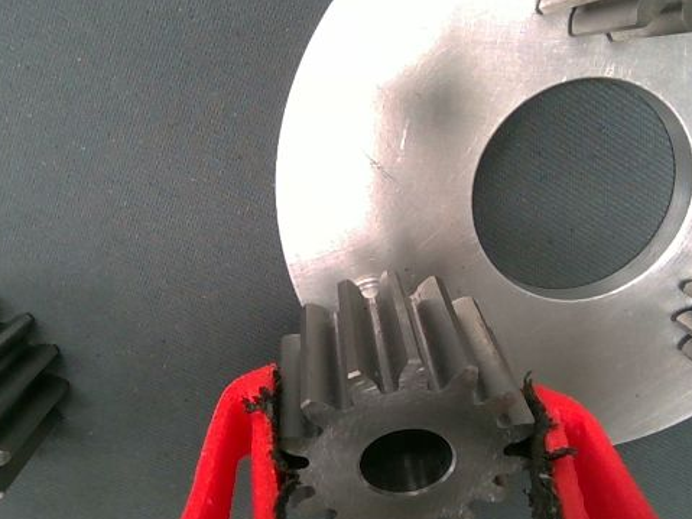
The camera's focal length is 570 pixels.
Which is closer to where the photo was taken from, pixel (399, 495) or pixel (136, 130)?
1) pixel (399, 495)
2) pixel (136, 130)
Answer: 1
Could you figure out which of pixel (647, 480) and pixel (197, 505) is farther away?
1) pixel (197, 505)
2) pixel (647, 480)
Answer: 2
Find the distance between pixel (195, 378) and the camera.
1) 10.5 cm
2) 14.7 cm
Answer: 2
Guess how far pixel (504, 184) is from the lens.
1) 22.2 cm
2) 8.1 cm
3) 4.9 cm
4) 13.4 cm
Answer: 4
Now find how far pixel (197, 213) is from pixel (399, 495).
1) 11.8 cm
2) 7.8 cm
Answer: 2
